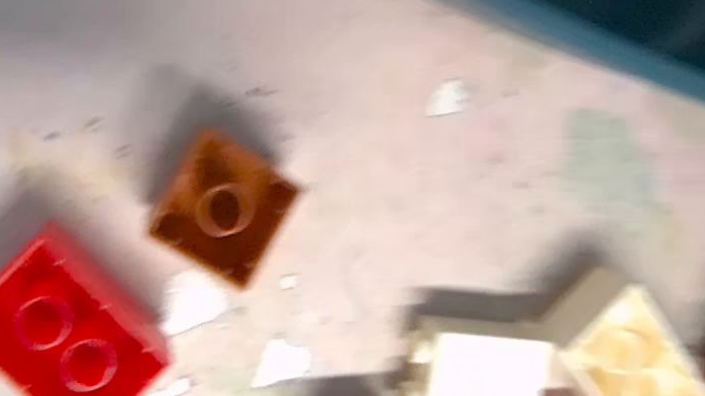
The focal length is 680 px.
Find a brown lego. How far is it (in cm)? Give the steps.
Pixel: (227, 202)
Endpoints: (175, 177), (272, 236)
Apparent size = sqrt((272 - 175)^2 + (236 - 177)^2) = 114 px
Physical size: about 3.0 cm
Distance from the camera = focal length * physical size / apparent size = 680 * 3.0 / 114 = 17.9 cm
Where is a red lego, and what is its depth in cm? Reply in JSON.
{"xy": [59, 328], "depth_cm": 17.8}
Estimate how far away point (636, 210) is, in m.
0.238
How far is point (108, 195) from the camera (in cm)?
19.7
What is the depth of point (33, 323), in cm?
17.6
